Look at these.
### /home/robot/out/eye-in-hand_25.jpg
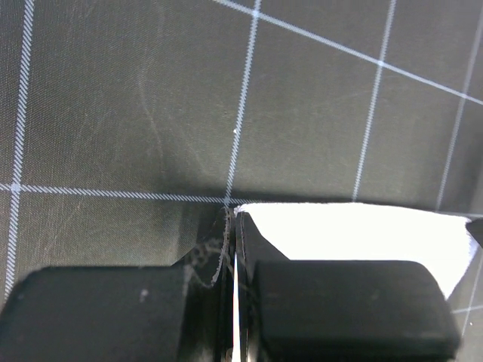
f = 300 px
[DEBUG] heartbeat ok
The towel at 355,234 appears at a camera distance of twenty-two centimetres.
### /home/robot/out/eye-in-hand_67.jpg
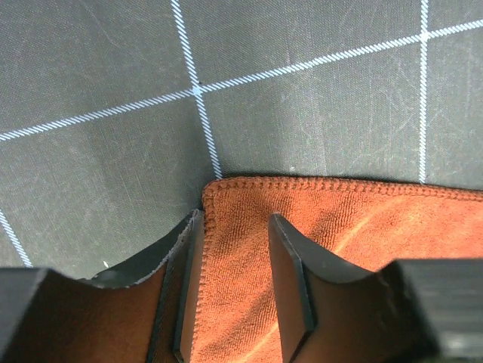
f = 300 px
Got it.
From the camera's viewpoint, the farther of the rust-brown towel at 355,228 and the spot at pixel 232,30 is the rust-brown towel at 355,228.
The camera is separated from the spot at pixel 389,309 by four centimetres.
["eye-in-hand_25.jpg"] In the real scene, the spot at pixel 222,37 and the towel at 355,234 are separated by sixteen centimetres, point to point.
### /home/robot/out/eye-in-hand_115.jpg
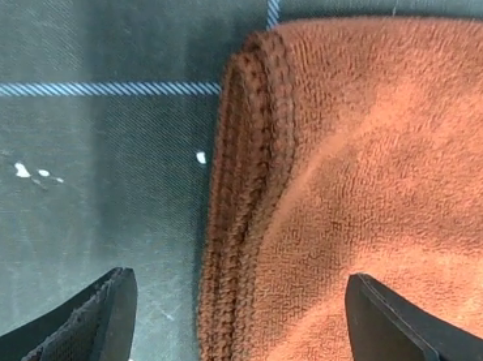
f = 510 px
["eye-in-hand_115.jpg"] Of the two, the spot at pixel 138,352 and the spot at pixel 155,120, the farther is the spot at pixel 138,352.
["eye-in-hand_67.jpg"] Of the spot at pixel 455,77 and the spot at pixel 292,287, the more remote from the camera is the spot at pixel 455,77.
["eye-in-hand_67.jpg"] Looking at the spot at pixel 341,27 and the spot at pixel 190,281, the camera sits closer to the spot at pixel 190,281.
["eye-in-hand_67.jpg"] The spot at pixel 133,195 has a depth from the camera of fourteen centimetres.
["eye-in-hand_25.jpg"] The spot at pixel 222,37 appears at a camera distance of sixteen centimetres.
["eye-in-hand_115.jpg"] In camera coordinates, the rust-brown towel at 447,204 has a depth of sixteen centimetres.
